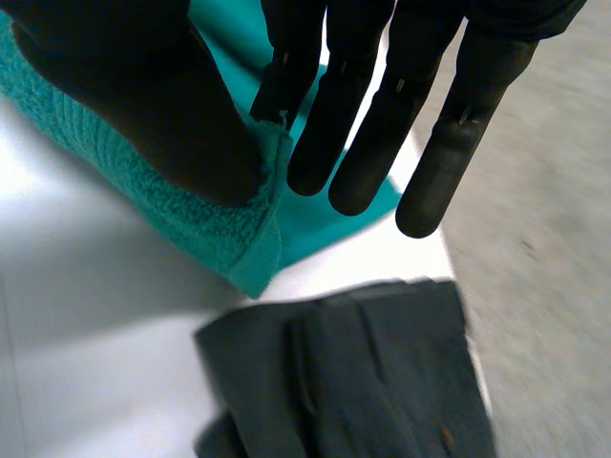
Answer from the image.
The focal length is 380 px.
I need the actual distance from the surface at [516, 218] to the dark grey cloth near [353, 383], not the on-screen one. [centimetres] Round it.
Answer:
41 centimetres.
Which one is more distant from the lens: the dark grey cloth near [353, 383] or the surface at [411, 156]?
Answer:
The surface at [411, 156].
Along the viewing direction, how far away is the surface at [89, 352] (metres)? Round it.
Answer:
0.17 metres.
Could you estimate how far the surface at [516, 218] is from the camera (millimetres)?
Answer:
517 millimetres.
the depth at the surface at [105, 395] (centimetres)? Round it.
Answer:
17 centimetres.
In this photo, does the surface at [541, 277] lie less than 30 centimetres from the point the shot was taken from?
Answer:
No.
